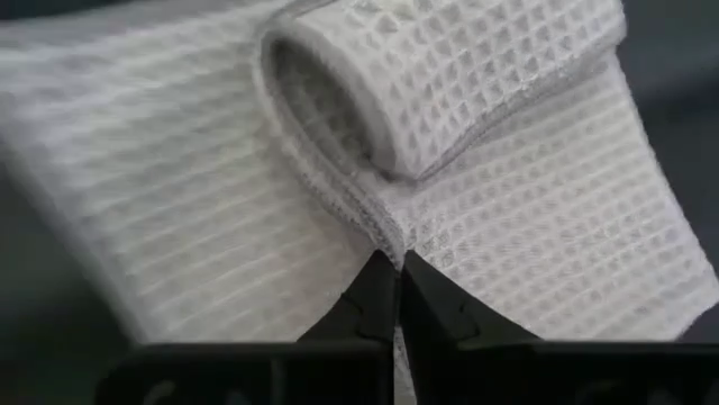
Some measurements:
(1) Quick one: depth of the white-grey towel at (539, 214) (meters)?
Solution: Around 0.143 meters.
(2) How far into the scene is the spot at pixel (562, 312), counting from the camera (meters)?
Solution: Around 0.140 meters.
(3) Please determine how far apart the white-grey towel at (539, 214) and the spot at pixel (570, 241) are. In meters, please.
Solution: Around 0.018 meters.
(4) Is the distance from the camera to the spot at pixel (365, 348) smaller than the distance from the camera to the spot at pixel (555, 275)? (Y/N)
Solution: Y.
